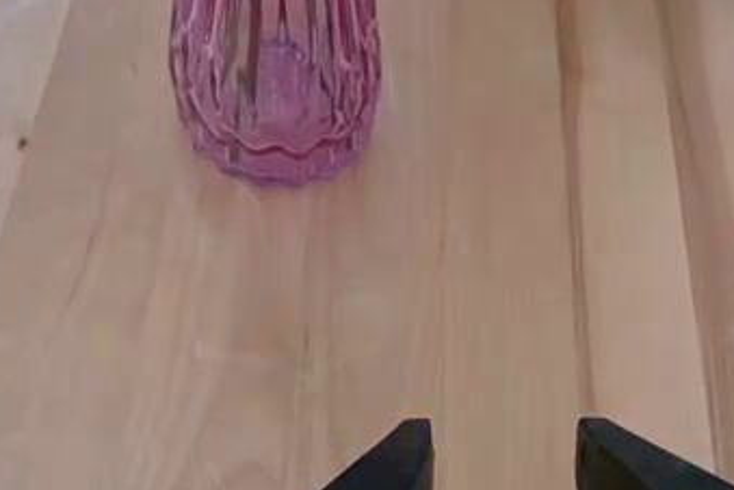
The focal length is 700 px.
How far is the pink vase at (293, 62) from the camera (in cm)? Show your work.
Physical span ~ 6.4 cm
Edges: (172, 62), (379, 62)
Apparent span = 379 - 172 = 207 px
Distance = focal length * physical span / apparent span = 700 * 6.4 / 207 = 21.6 cm
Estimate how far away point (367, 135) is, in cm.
25.6
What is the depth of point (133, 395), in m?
0.210
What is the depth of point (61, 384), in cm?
20.7
